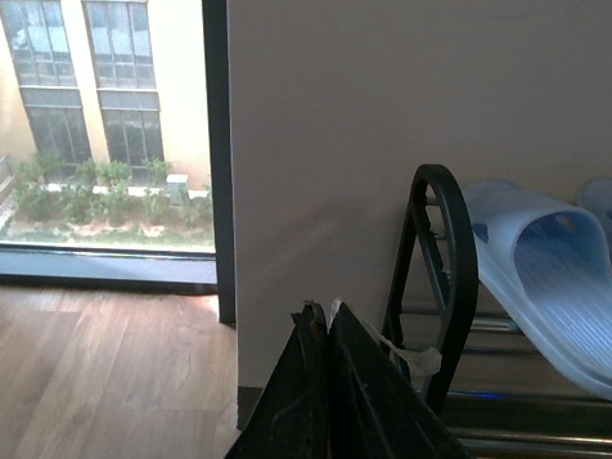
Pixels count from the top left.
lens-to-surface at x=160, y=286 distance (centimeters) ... 113.5
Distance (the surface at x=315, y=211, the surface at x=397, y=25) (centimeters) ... 20.1
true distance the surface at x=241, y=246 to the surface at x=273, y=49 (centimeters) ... 22.2
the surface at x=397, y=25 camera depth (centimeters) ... 43.6
